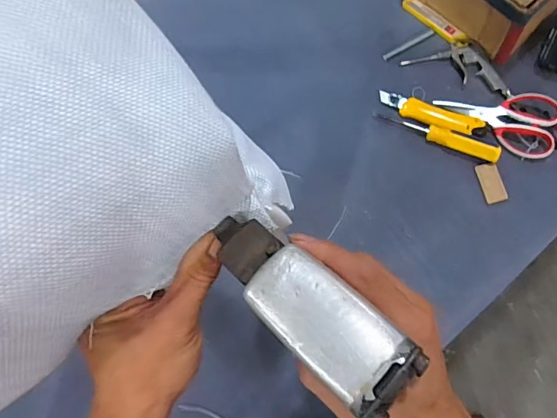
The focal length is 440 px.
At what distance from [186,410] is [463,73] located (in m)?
0.639

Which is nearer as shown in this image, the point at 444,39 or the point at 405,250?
the point at 405,250

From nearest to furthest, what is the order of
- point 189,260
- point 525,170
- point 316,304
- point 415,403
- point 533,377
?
point 316,304 → point 415,403 → point 189,260 → point 525,170 → point 533,377

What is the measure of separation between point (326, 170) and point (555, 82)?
40.6 cm

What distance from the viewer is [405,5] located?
732 mm

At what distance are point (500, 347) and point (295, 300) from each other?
4.113 ft

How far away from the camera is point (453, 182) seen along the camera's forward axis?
63.4 centimetres

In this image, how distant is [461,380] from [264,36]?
1082 millimetres

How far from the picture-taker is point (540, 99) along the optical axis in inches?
23.98

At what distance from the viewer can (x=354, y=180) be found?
65.6cm

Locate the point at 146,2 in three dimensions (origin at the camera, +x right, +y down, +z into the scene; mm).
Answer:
(-220, -353, 804)

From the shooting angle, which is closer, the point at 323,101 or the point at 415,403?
the point at 415,403

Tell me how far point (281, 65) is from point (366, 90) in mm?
140

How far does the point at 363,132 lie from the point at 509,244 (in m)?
0.283

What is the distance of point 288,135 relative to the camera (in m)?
0.698

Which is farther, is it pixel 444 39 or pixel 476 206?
pixel 444 39

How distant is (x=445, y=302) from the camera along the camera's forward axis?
23.81 inches

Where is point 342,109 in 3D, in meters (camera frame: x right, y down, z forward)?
(0.099, -0.157, 0.680)

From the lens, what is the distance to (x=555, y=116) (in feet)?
2.016

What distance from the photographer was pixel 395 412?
237 millimetres

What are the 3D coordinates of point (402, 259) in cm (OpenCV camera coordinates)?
(18.2, 7.5, 62.6)

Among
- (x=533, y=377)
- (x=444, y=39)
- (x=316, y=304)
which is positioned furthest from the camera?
(x=533, y=377)

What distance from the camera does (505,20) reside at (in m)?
0.604
